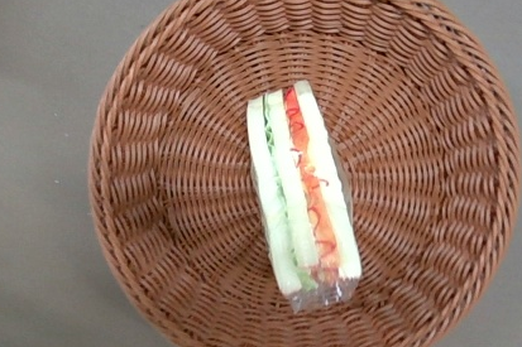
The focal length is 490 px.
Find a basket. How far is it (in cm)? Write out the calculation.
Pixel: (411, 94)
Edges: (90, 172), (518, 172)
Span in the image = 518 − 90 = 428 px
Real span ≈ 28.8 cm
Depth = focal length × real span / span in the image = 490 × 28.8 / 428 = 33.0 cm
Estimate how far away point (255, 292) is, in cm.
39.0
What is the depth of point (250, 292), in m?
0.39
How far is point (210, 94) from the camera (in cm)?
36.5
